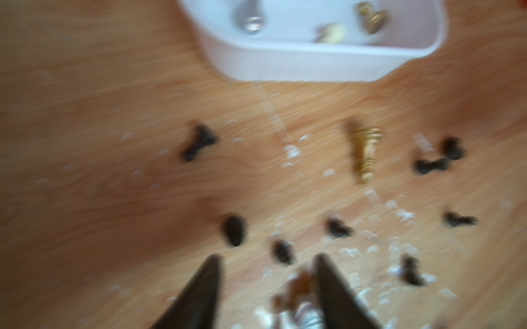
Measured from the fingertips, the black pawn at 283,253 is sixty-six millimetres away.
